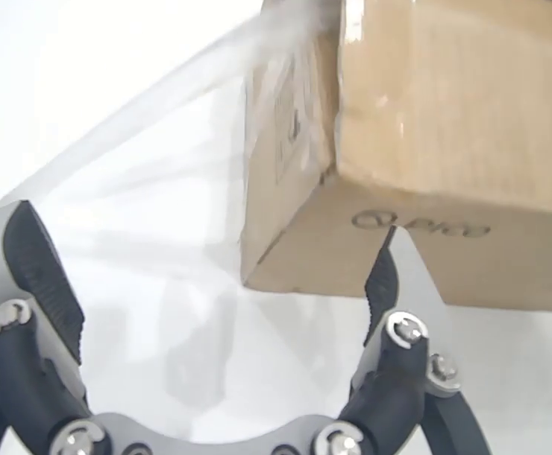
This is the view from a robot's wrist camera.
Is it pixel (551, 156) or pixel (353, 62) that's farther from the camera? Reply in plain English. I think pixel (551, 156).
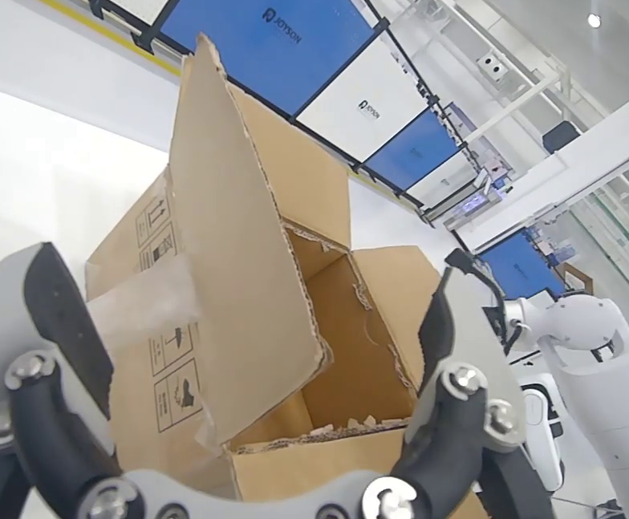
Is it pixel (418, 109) or pixel (581, 30) that's farther from the camera? Reply in plain English. I think pixel (581, 30).
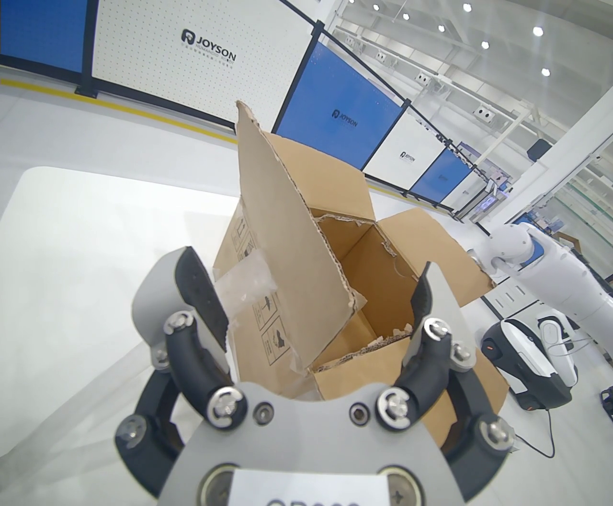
Is it pixel (194, 28) or pixel (422, 76) that's farther from the camera? Reply in plain English. I think pixel (422, 76).
